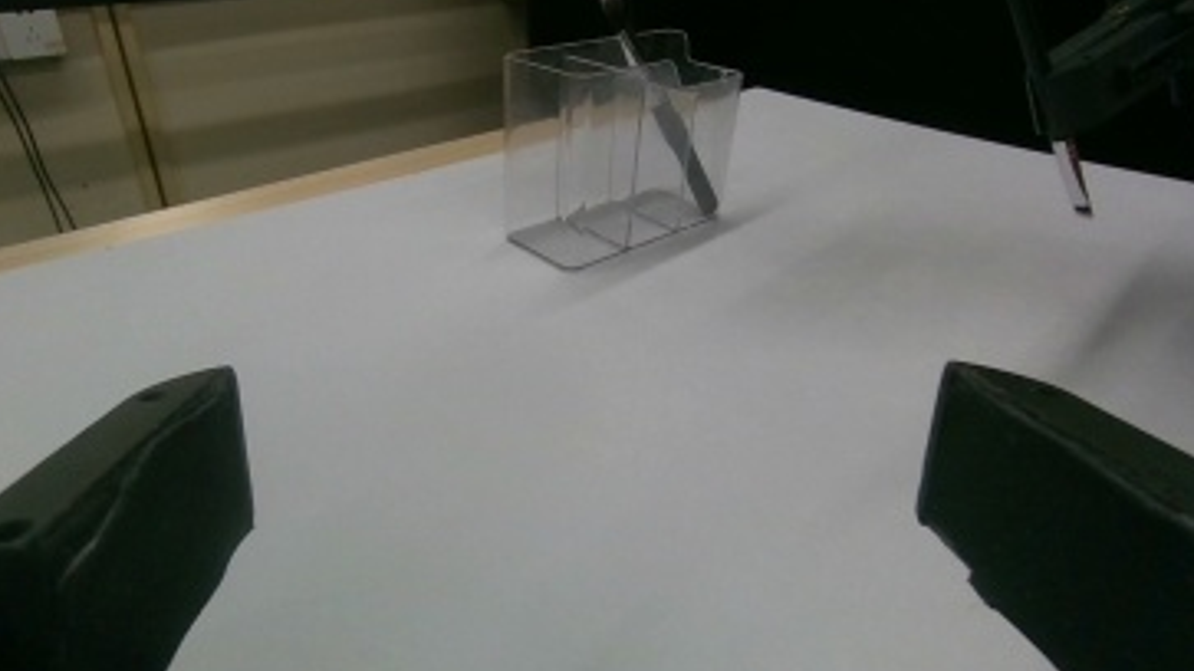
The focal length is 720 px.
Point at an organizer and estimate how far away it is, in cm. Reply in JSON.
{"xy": [616, 123], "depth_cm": 34.5}
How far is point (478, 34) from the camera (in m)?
1.76
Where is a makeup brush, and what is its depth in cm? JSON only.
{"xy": [613, 4], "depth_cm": 38.8}
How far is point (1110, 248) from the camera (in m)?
0.40
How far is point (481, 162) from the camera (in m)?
0.52
